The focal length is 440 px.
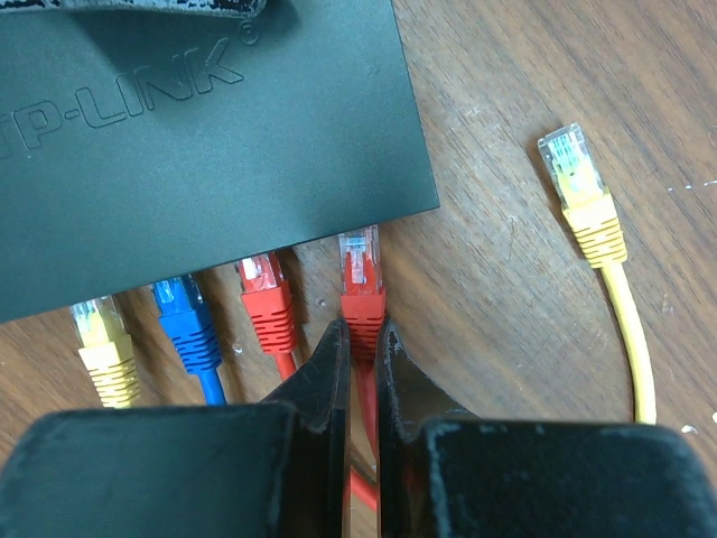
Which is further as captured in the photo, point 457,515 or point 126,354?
point 126,354

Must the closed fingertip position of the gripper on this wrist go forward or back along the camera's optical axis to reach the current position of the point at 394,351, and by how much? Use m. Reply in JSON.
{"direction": "back", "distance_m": 0.039}

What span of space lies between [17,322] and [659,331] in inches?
8.97

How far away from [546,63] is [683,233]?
6.8 cm

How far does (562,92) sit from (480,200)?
39 mm

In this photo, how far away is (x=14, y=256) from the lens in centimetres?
12.7

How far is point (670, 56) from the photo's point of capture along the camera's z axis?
123 millimetres

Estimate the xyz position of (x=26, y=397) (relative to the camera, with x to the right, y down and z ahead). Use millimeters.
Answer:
(-134, 48, 170)

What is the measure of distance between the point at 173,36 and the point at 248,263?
61mm

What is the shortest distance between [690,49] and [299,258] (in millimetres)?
130

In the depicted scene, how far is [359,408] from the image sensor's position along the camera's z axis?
15.9cm

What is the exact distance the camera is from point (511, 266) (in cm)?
14.3

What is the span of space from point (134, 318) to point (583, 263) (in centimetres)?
15.5

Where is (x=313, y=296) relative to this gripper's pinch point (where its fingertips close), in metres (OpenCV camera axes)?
(-0.017, -0.011, 0.001)

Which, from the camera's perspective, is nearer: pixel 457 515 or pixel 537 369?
pixel 457 515

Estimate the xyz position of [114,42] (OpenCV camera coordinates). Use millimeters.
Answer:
(-63, -59, 109)

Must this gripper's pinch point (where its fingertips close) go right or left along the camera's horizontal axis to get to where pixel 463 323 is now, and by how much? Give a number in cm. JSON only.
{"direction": "right", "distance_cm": 3.4}

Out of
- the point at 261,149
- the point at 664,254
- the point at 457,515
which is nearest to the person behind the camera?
the point at 457,515

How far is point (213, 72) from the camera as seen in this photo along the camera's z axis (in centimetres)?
11.0

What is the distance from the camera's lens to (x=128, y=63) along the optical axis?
110 millimetres

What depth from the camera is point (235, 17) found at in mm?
106

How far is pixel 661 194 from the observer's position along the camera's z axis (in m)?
0.134

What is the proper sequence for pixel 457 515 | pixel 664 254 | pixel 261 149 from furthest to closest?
pixel 664 254, pixel 261 149, pixel 457 515

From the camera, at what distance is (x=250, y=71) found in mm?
109

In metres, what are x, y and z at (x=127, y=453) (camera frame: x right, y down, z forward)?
(-0.018, 0.013, 0.032)

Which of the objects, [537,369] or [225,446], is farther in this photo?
[537,369]

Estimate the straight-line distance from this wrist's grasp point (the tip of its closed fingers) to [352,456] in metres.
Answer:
0.053
